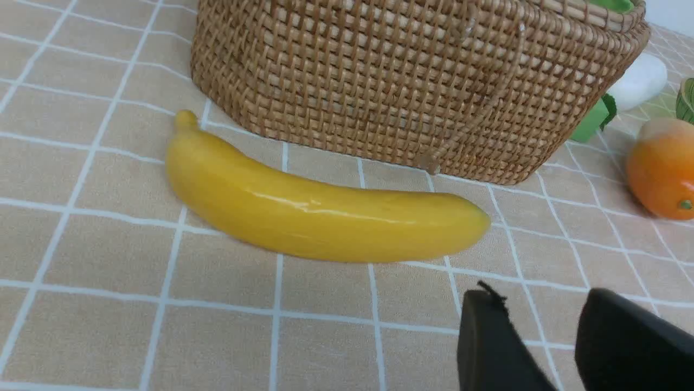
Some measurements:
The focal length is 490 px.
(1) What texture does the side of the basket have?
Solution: It has a woven texture made of thin brown strands.
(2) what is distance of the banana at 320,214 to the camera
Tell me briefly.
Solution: About 0.191 m.
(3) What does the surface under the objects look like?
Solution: It is a flat, light brown surface marked with pale grid lines.
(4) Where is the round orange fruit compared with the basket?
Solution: To the right of the basket
